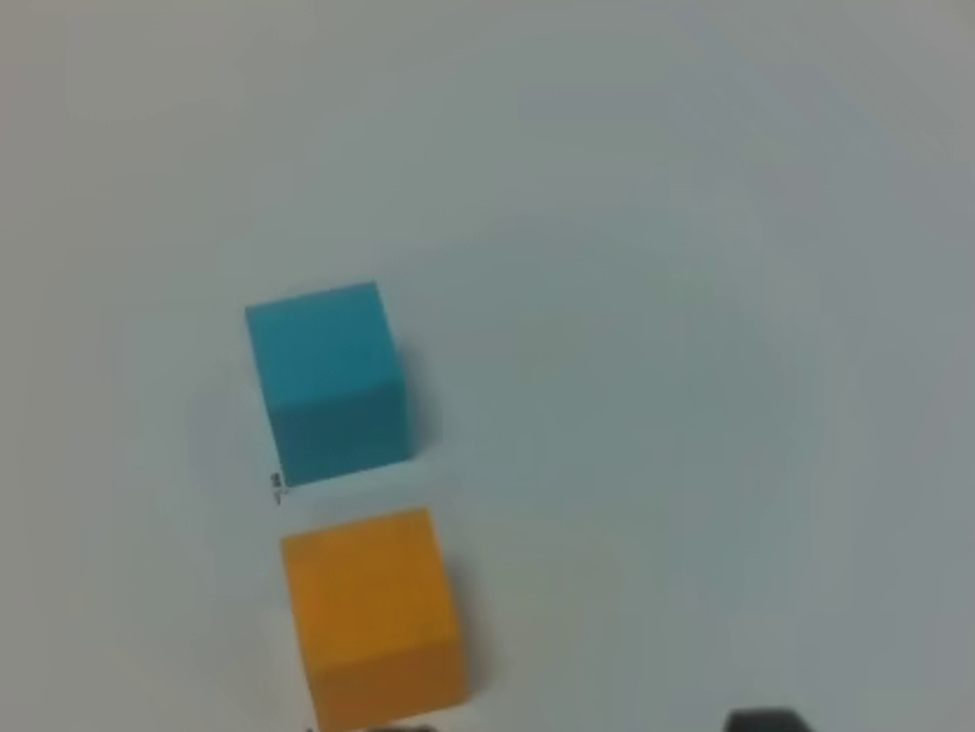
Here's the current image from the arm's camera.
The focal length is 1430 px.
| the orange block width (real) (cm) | 4.0 |
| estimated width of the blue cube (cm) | 4.0 |
